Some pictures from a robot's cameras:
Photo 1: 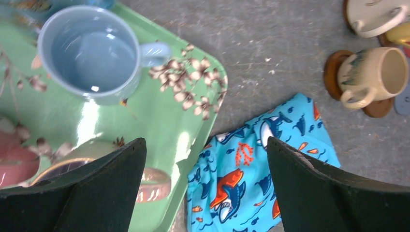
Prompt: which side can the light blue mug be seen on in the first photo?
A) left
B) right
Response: A

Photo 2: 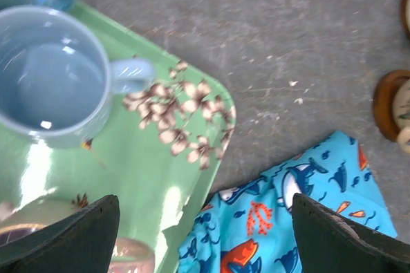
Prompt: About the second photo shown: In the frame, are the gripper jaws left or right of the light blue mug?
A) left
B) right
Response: B

